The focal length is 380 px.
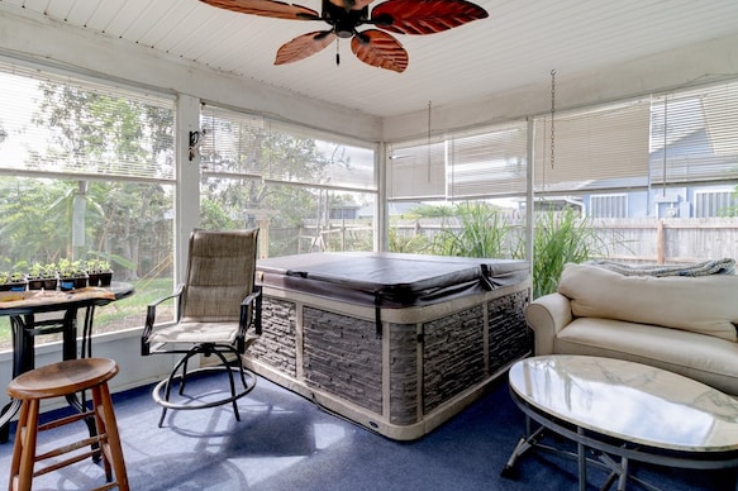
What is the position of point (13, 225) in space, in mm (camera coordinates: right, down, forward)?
(-2439, -136, 2538)

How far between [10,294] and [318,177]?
10.2 feet

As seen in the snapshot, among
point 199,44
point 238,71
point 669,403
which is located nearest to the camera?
point 669,403

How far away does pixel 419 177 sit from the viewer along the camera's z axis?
4.97 metres

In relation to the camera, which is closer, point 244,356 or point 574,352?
point 574,352

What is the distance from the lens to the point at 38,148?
256 cm

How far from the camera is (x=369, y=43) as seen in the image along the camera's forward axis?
6.97 feet

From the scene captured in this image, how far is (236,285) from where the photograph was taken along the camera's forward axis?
2868mm

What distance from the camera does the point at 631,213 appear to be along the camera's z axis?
143 inches

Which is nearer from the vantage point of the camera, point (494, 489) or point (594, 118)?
point (494, 489)

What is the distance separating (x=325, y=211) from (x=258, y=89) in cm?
159

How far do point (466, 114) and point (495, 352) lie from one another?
2.78m

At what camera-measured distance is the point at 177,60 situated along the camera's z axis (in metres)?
3.17

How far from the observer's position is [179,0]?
235 cm

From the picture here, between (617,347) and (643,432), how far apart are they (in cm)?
110

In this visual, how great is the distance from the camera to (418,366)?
227 centimetres

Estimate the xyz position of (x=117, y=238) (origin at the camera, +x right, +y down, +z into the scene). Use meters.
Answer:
(-2.03, -0.06, 3.00)

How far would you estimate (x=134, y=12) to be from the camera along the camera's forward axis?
8.09ft

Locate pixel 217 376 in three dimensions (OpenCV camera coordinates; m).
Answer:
(-1.29, 1.11, 3.22)

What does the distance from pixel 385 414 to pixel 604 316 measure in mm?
1853

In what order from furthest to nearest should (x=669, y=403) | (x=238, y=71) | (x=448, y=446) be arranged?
(x=238, y=71), (x=448, y=446), (x=669, y=403)

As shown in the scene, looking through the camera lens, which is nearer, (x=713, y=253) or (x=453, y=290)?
(x=453, y=290)

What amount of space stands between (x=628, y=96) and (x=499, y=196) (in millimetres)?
1460
